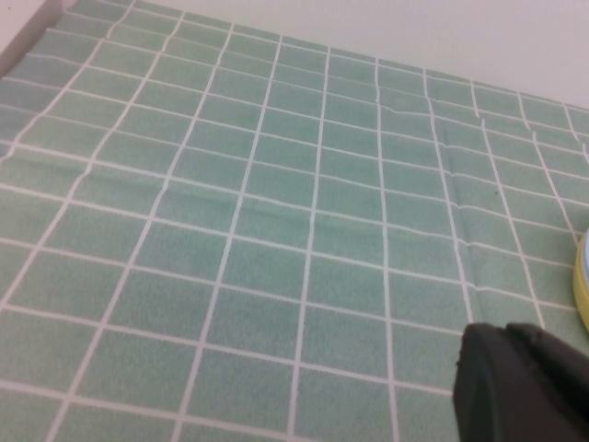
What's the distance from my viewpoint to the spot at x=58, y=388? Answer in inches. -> 10
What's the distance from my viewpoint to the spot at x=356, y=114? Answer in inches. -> 19
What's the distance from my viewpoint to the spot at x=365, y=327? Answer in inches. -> 12
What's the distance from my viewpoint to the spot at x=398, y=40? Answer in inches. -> 22
